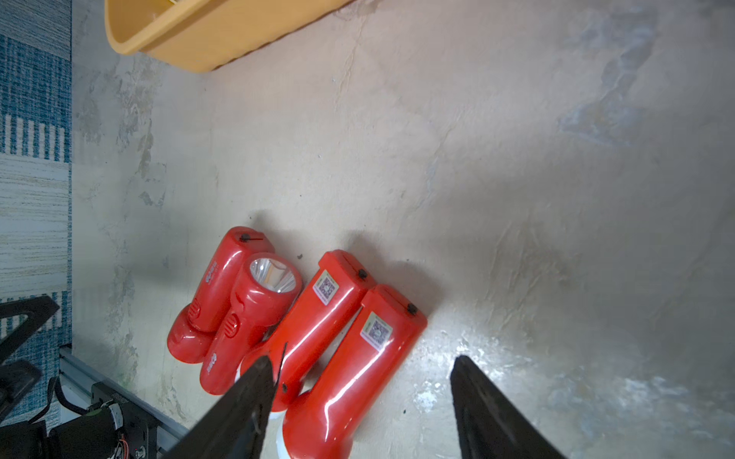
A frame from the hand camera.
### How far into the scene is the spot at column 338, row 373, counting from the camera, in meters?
The depth is 0.155 meters.

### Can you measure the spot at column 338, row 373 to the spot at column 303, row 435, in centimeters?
Estimated: 4.0 centimeters.

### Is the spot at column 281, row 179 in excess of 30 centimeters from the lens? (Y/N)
N

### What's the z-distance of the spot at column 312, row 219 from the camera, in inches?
The depth is 8.2 inches.

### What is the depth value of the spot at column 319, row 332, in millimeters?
I'd estimate 166 millimeters.

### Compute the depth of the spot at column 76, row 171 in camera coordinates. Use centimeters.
Around 49.6 centimeters.

